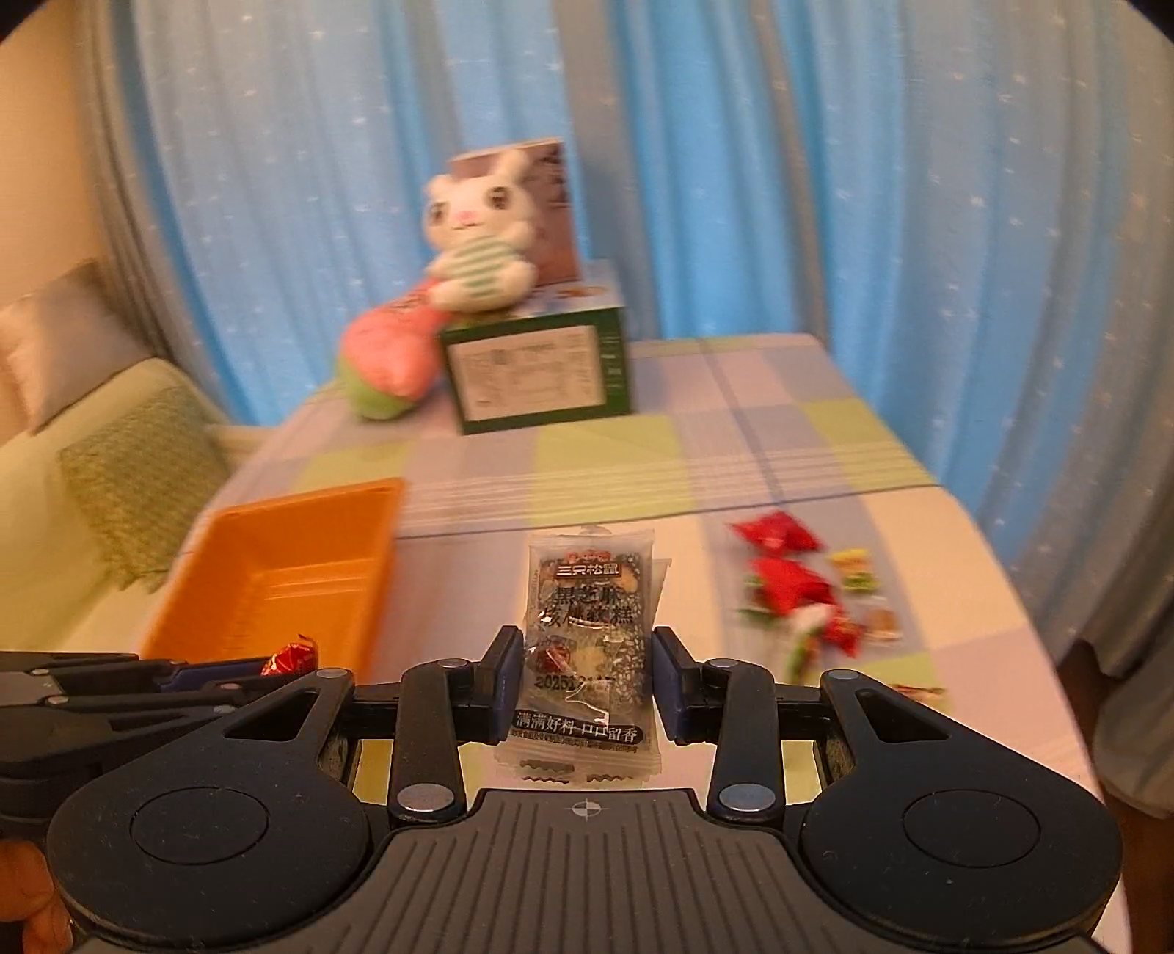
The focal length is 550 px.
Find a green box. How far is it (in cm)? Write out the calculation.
Pixel: (552, 359)
Edges: (444, 359), (622, 336)
Size in pixels = √((622 − 444)² + (359 − 336)²) = 179 px
Real size ≈ 19.3 cm
Depth = focal length × real size ÷ size in pixels = 550 × 19.3 ÷ 179 = 59.3 cm
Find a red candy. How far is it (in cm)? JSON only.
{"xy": [776, 534], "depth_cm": 38.9}
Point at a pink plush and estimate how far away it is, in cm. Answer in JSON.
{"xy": [389, 346], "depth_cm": 62.9}
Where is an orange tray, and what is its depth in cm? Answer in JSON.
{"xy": [279, 571], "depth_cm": 47.1}
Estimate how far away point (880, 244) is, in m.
0.686
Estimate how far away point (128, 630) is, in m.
0.888
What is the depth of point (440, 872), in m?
0.045
